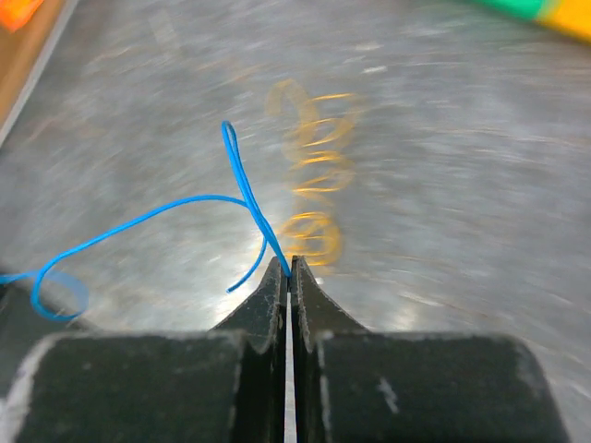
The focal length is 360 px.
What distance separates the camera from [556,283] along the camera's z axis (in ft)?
0.923

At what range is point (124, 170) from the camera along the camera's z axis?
383 mm

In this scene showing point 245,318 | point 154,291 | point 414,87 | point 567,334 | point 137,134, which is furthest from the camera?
point 137,134

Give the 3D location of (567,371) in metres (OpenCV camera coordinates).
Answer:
(0.209, 0.114, 0.273)

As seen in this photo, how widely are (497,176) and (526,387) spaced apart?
312 millimetres

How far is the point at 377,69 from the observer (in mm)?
334

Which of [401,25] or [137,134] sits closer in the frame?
[401,25]

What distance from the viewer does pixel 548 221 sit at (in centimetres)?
28.8

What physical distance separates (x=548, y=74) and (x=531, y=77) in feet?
0.044

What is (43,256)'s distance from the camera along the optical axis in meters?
0.393

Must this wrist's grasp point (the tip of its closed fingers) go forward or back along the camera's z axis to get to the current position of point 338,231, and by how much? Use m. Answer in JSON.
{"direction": "forward", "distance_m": 0.175}

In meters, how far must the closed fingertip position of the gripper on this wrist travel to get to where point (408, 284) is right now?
0.189

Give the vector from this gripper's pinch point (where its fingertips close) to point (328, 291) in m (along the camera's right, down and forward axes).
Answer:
(0.033, 0.043, 0.171)

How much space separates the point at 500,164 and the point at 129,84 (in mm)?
381

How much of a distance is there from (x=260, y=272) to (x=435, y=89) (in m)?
0.228

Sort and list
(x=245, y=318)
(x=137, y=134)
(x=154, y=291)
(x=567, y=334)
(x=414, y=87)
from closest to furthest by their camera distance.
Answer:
1. (x=245, y=318)
2. (x=567, y=334)
3. (x=414, y=87)
4. (x=154, y=291)
5. (x=137, y=134)

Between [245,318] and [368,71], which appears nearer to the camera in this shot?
[245,318]

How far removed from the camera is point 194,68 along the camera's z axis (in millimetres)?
378

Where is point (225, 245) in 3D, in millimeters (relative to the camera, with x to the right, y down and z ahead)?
(-65, 23, 347)

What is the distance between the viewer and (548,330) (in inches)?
10.97

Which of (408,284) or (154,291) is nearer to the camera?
(408,284)

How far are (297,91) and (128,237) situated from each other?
22.6cm

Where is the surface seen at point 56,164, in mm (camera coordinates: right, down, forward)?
(-268, -65, 404)

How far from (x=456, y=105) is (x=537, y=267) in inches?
5.92

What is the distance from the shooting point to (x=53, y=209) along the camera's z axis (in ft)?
1.305

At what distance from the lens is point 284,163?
0.343 m

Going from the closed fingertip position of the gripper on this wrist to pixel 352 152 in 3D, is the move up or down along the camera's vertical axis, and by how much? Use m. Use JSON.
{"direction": "up", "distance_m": 0.082}
